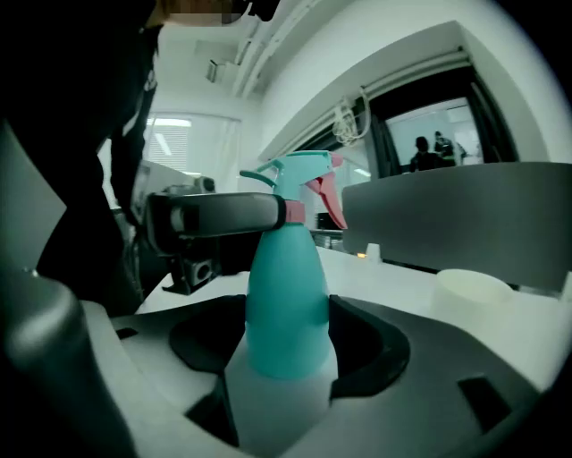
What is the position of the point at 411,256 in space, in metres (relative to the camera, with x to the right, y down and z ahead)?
(0.322, 0.070, 0.272)

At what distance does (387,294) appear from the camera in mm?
196

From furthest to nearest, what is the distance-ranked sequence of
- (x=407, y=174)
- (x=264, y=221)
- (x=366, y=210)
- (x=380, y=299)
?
(x=366, y=210) > (x=407, y=174) > (x=380, y=299) > (x=264, y=221)

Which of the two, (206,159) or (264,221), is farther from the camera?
(206,159)

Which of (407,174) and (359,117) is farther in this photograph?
(359,117)

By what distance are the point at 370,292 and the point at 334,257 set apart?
0.804 feet

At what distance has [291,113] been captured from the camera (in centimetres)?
93.5

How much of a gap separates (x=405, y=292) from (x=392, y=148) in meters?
0.99

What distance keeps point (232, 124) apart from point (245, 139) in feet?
0.92

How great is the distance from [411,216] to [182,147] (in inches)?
84.33

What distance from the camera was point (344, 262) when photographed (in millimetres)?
392

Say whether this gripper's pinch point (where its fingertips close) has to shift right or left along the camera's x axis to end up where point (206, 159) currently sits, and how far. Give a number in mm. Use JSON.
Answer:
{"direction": "left", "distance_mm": 989}

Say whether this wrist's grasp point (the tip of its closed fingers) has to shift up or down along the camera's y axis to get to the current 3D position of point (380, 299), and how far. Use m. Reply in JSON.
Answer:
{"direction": "down", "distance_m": 0.066}

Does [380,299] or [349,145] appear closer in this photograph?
[380,299]

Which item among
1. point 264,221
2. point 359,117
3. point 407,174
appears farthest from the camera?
point 359,117

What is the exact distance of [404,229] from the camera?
11.35 inches

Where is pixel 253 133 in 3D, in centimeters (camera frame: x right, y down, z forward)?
(-45.0, -129.4, 159.2)

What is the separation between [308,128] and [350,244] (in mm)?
1086

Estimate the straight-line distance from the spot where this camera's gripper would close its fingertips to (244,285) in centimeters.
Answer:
19.0

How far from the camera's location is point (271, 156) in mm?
1618

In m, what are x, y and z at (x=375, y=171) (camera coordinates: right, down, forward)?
(0.518, -0.335, 0.669)

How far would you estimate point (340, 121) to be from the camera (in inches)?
28.16

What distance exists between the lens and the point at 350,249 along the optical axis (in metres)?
0.46

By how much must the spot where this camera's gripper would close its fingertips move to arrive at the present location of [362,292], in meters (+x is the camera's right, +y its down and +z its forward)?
(0.146, 0.064, 0.109)

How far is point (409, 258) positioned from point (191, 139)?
2.19 meters

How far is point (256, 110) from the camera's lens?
1559 mm

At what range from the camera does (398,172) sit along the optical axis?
2.393ft
